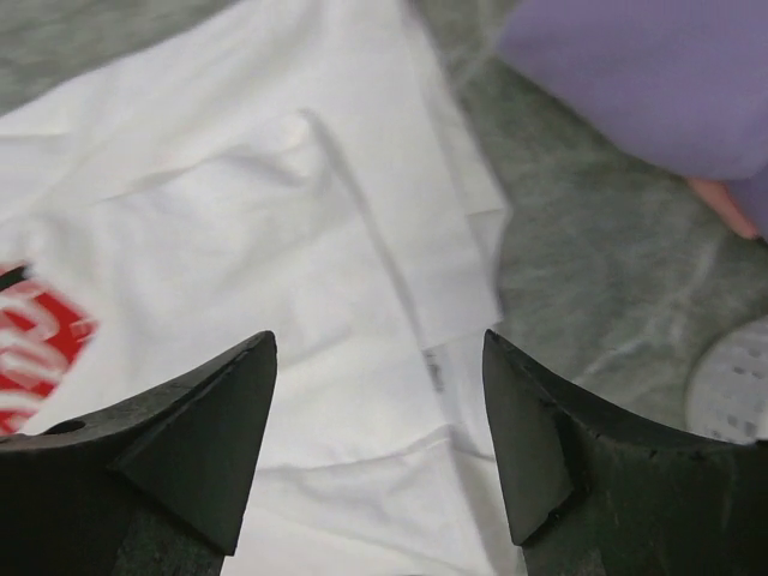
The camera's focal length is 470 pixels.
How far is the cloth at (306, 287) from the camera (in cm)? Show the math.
Real span ≈ 26.6 cm
Opposite edges: (13, 287), (491, 287)
Span in pixels = 491 − 13 = 478 px
Depth = focal length × real span / span in pixels = 470 × 26.6 / 478 = 26.2 cm
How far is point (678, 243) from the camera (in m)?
0.268
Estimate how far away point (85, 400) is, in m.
0.266
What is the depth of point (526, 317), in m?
0.270
